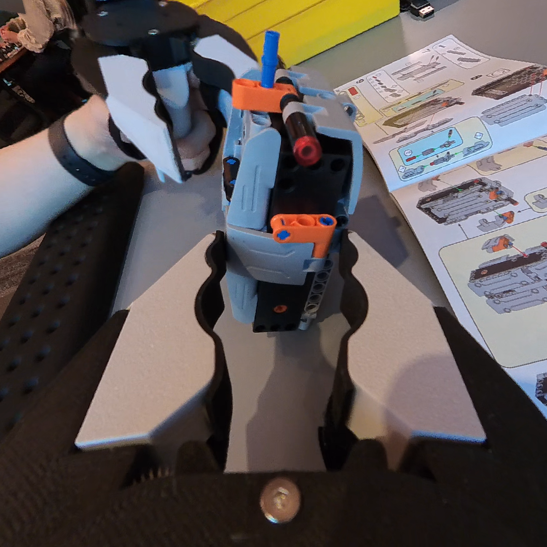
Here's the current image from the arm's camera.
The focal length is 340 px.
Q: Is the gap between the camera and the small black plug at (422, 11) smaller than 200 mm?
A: No
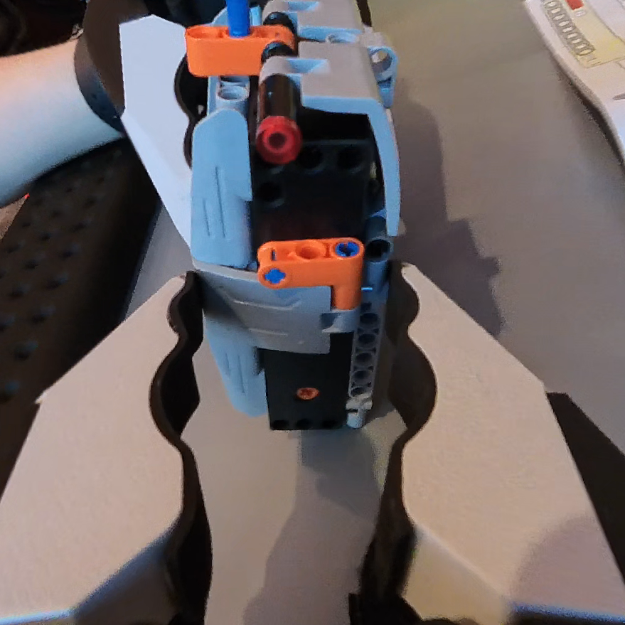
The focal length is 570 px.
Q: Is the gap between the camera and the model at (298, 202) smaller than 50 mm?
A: No
